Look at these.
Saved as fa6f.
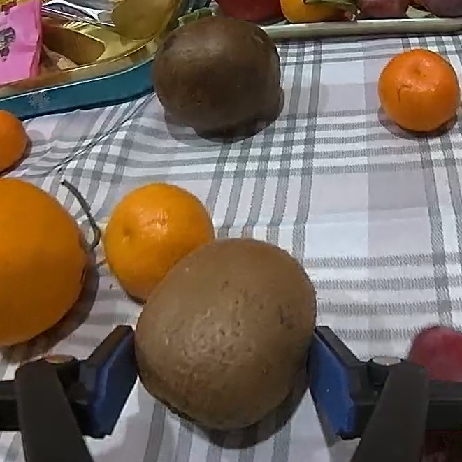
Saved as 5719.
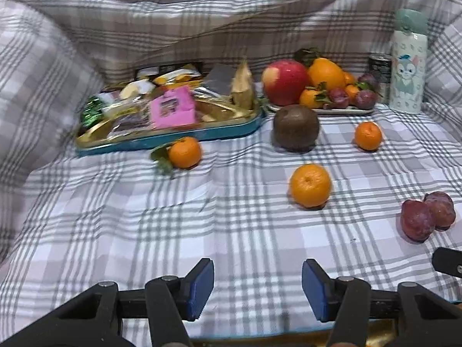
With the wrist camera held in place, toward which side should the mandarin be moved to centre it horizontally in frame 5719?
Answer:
left
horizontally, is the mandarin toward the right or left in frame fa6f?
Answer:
left
